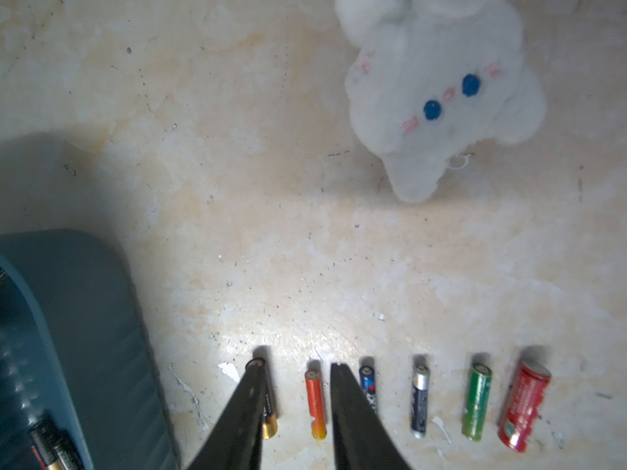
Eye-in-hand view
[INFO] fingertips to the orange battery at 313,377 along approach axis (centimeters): 5.2
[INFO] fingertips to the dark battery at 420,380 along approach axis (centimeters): 4.2
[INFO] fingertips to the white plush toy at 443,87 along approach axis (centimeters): 5.5
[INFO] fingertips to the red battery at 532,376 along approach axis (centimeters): 3.4
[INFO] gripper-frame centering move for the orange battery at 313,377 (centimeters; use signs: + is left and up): (-1.4, -6.8)
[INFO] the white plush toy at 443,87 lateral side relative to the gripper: right
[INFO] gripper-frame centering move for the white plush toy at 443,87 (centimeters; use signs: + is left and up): (-5.7, 8.9)
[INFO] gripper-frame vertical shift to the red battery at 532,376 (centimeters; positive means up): -4.2
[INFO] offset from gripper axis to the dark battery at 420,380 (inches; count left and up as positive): (-3.0, -2.2)
